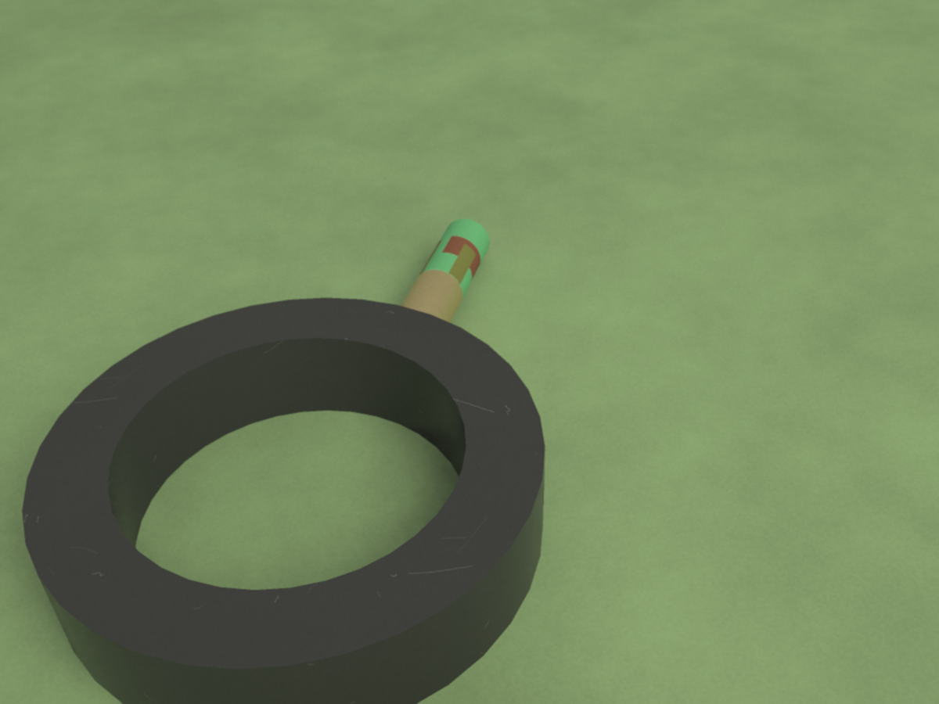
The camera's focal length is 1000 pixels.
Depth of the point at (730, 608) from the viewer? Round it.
around 21 cm

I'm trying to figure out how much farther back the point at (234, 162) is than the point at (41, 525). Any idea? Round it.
around 17 cm

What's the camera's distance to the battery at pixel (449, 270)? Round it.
around 29 cm

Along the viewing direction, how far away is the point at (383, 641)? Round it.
around 18 cm

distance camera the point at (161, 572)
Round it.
around 19 cm

